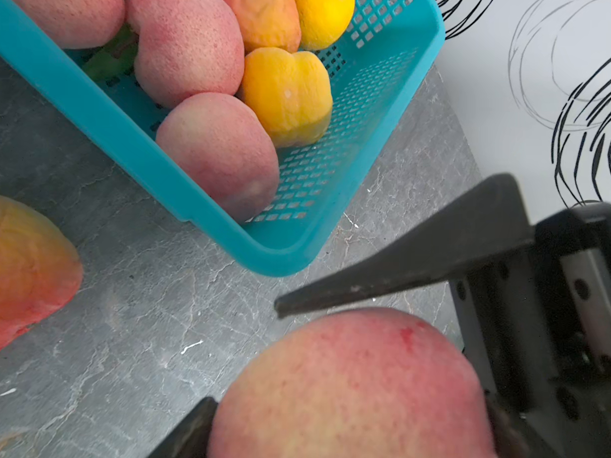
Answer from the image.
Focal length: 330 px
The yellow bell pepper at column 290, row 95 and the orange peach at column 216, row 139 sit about 78 millimetres from each other.
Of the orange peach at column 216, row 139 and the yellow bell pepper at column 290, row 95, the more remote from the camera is the yellow bell pepper.
